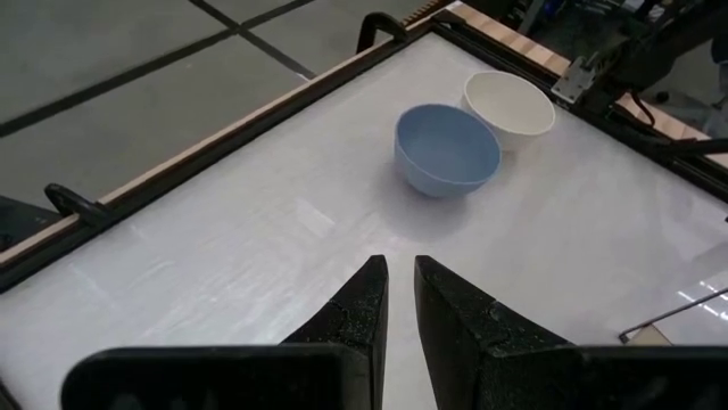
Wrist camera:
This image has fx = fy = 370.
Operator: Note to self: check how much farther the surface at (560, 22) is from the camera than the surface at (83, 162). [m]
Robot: 1.56 m
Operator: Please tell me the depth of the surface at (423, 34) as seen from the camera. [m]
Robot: 0.82 m
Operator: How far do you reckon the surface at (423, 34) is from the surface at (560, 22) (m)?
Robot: 2.94 m
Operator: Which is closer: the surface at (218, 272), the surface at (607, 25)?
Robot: the surface at (218, 272)
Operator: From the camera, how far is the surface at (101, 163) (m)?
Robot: 1.52 m
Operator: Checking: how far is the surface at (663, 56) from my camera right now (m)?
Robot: 0.57 m
